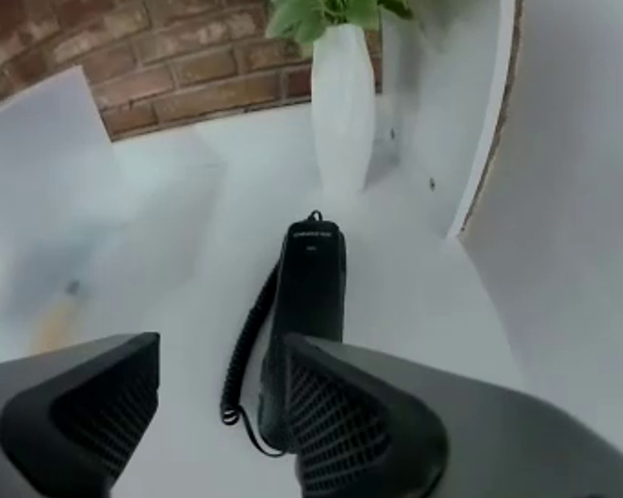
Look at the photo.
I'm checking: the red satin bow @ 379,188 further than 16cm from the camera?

not in this picture

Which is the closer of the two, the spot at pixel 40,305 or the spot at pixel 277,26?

the spot at pixel 277,26

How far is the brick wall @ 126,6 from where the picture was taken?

26.9cm

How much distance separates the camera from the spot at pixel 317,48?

24.2cm

